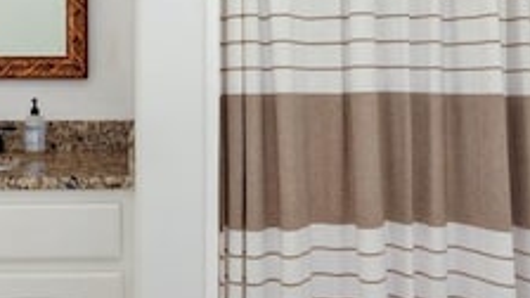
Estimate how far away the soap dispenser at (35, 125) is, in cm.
253.1
